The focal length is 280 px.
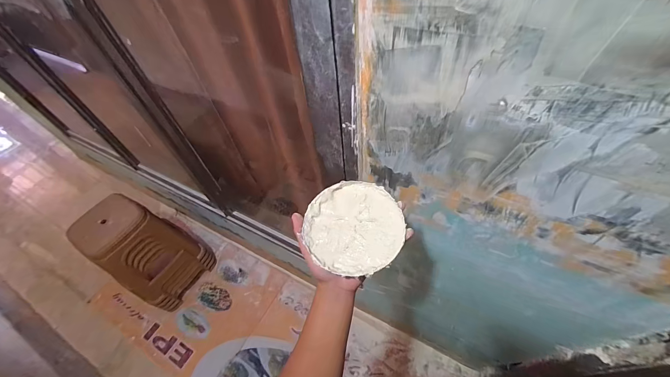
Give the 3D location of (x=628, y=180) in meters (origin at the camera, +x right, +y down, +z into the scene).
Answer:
(0.343, -0.010, 0.329)

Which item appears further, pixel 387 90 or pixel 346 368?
pixel 346 368

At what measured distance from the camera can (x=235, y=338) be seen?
140.6cm

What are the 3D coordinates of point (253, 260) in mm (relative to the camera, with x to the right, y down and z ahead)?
(-482, 422, 1655)

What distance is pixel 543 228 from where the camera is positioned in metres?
0.448

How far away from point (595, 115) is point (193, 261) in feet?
5.371

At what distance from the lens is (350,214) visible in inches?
17.48

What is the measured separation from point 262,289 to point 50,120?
5.920 ft

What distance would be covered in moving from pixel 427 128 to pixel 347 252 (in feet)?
0.719

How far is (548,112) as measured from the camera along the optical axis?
1.045ft

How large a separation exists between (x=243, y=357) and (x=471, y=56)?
1.523 m

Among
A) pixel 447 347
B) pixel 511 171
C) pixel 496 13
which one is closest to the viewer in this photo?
pixel 496 13

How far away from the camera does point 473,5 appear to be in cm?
27.9

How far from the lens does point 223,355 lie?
1.336 metres

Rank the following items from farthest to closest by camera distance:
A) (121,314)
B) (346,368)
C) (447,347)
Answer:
(121,314), (346,368), (447,347)

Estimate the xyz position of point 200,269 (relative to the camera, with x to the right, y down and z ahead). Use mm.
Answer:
(-742, 447, 1555)

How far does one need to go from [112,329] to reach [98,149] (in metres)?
1.421

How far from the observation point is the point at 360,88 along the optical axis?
423mm

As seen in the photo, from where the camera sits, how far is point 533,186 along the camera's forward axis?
1.308 feet

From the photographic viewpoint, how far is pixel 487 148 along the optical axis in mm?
394

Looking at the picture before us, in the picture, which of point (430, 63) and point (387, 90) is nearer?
point (430, 63)

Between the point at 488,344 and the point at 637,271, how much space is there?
26.81 inches

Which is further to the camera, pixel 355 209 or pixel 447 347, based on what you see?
pixel 447 347
